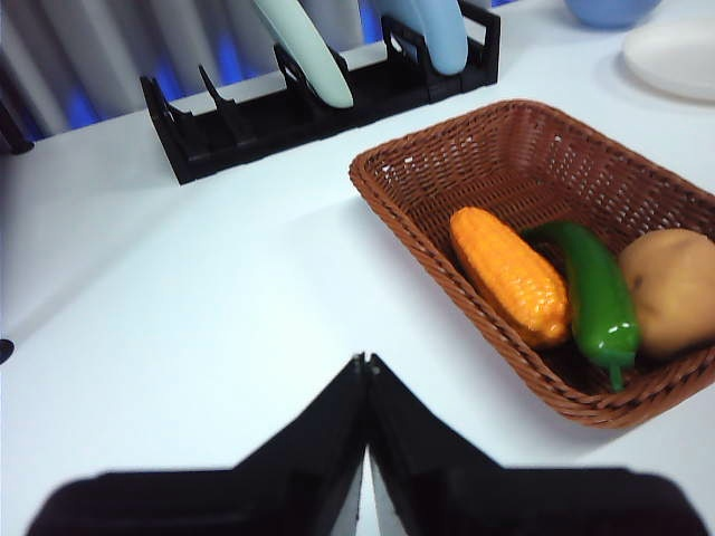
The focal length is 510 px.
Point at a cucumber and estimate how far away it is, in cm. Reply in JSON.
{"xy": [594, 295], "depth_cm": 27.8}
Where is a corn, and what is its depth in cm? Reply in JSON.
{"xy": [511, 274], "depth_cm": 31.6}
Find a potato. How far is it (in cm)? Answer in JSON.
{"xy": [673, 290], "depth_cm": 27.1}
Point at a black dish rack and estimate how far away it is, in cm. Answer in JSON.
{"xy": [293, 125], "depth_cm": 57.6}
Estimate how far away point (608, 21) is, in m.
0.697
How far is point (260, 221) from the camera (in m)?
0.489
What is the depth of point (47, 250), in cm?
49.4
